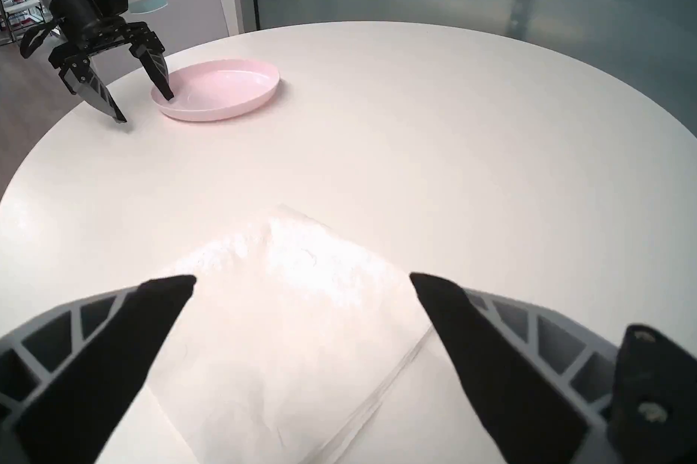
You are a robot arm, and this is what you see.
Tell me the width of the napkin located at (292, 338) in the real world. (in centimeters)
~17.9 centimeters

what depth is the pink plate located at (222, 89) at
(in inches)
~21.4 inches

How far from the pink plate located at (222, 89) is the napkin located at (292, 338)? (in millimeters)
~414 millimeters

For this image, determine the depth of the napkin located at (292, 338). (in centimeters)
~22.8 centimeters

